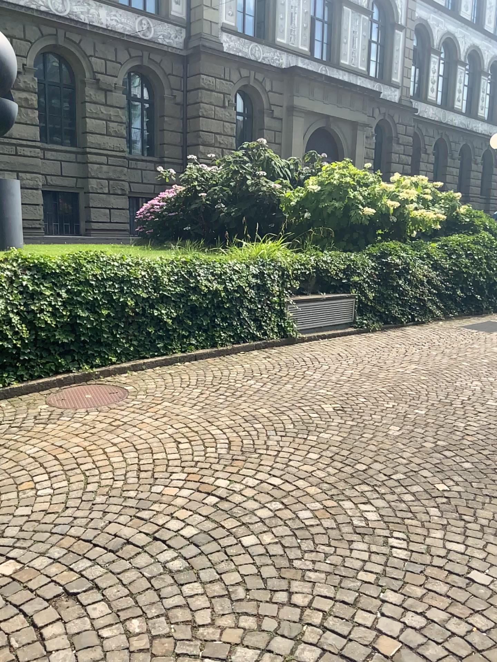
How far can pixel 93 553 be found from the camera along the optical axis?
2793 mm

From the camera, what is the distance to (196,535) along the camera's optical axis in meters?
2.97

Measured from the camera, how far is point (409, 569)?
2707mm

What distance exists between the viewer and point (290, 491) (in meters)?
3.52

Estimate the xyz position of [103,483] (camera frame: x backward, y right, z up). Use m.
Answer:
(-3.53, -0.92, -1.02)

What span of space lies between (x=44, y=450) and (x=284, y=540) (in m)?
2.08

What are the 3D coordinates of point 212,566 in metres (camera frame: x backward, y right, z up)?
(-2.70, -0.17, -1.18)

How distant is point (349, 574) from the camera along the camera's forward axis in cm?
265

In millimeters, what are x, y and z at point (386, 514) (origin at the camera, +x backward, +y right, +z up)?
(-3244, 810, -1120)

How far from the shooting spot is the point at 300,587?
2551mm

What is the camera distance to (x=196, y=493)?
3.43m

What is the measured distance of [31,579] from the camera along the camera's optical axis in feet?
8.56

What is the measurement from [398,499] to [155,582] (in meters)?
1.63

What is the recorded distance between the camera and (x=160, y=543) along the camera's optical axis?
288cm
